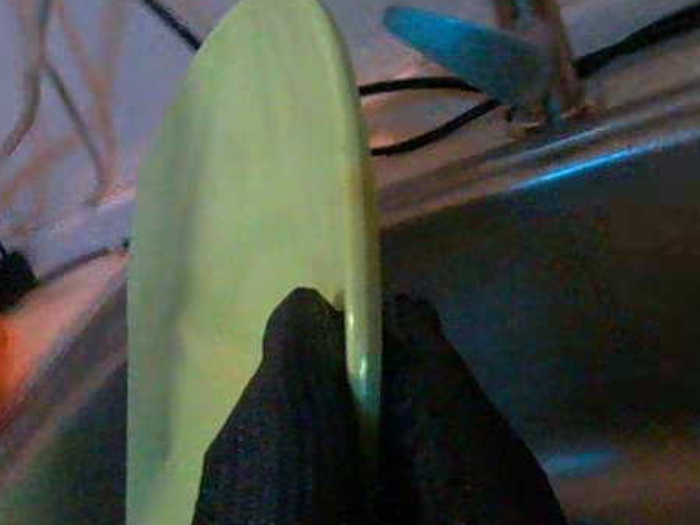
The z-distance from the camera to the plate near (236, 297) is 17.0 cm.
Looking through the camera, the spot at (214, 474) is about 6.4 cm away.
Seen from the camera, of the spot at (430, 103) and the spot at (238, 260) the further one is the spot at (430, 103).
